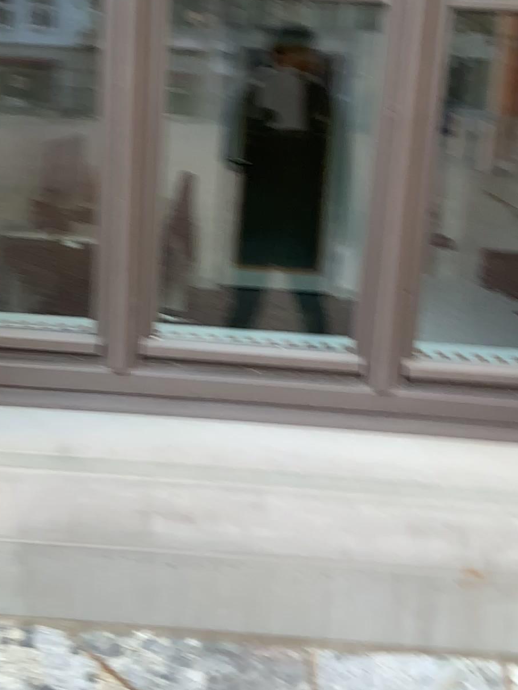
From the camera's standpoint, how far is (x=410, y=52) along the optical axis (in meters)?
1.75

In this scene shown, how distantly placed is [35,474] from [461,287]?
2650 mm

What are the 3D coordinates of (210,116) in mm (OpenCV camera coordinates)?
(-102, -479, 1858)

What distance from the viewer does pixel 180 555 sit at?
1721 mm

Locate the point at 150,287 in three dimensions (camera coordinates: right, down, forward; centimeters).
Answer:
(-23, -12, 194)

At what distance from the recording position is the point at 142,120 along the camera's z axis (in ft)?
5.99

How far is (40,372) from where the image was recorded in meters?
1.98

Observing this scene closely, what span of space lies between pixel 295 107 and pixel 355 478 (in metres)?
0.76

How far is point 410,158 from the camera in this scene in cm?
181

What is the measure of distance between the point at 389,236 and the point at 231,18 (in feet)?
1.82

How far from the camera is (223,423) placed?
6.18 feet

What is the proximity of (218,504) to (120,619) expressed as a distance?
285 mm

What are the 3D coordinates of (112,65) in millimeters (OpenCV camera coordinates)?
(-300, -570, 1799)

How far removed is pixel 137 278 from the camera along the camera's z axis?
1914 millimetres

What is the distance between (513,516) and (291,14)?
109 centimetres

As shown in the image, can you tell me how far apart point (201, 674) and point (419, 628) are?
0.43 meters

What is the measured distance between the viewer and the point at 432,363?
6.46ft

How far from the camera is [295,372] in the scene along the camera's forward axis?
6.45 feet
